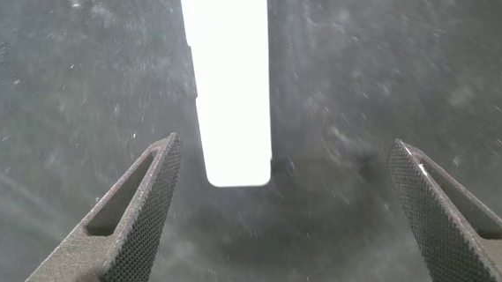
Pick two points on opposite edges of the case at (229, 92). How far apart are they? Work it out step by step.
Physical size ≈ 3.7 cm
Opposite edges: (197, 94), (269, 91)
Size in pixels = √((269 − 197)² + (94 − 91)²) = 72 px
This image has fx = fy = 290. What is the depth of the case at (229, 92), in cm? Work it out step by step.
Depth = focal length × physical size ÷ size in pixels = 290 × 3.7 ÷ 72 = 14.9 cm
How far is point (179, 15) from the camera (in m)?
0.14
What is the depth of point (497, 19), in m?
0.14
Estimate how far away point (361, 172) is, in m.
0.17
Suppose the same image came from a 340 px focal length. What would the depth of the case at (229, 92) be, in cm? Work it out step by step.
Depth = focal length × physical size ÷ size in pixels = 340 × 3.7 ÷ 72 = 17.5 cm
